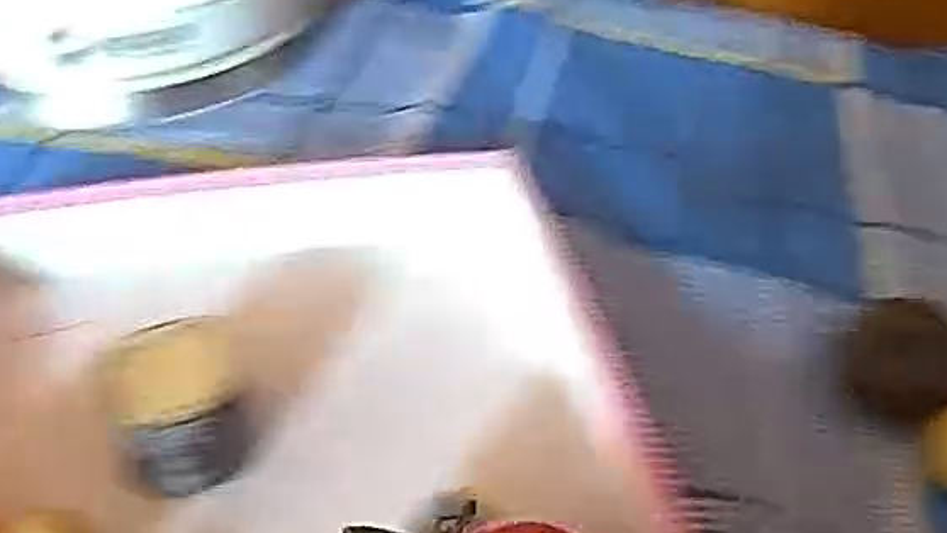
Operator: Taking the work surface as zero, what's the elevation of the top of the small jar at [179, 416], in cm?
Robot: Approximately 3.2 cm.
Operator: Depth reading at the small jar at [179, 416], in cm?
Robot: Approximately 23.1 cm.
